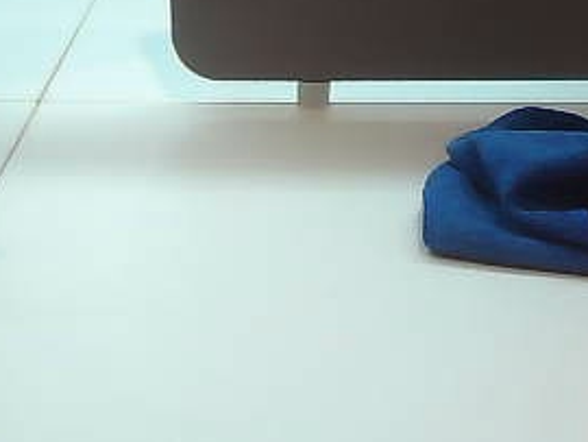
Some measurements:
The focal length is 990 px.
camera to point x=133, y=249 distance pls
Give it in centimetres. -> Roughly 51.7 cm from the viewpoint.
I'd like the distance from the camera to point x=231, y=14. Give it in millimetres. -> Depth: 671 mm.
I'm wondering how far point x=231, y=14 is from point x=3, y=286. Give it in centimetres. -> Looks like 27.8 cm.
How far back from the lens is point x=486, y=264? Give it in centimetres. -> About 51.2 cm from the camera.
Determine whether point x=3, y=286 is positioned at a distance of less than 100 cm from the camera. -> Yep.
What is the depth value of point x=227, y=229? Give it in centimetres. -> Close to 53.7 cm.
